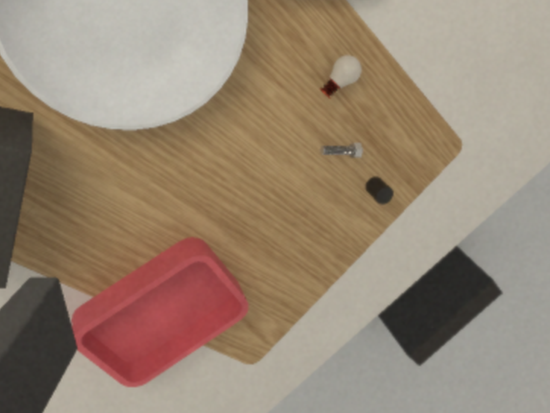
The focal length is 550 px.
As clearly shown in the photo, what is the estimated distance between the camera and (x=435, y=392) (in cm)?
205.9

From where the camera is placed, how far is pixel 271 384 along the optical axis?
59.5 cm

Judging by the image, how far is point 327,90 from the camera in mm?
423

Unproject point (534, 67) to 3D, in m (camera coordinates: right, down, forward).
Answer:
(0.245, -0.132, 0.499)

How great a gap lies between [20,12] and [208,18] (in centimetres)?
11.1

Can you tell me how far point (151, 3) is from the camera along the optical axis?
362mm

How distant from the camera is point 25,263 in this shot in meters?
0.430

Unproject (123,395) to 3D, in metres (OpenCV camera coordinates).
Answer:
(-0.139, 0.176, 0.530)

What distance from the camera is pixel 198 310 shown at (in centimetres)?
50.5

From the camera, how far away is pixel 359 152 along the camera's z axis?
465mm

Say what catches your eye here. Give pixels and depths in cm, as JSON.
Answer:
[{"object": "cap", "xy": [379, 190], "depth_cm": 48.3}, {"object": "bowl", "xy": [114, 0], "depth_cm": 35.4}, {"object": "bolt", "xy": [350, 151], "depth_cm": 46.5}, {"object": "bulb", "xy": [342, 75], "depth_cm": 41.6}]

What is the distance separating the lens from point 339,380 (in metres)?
1.816
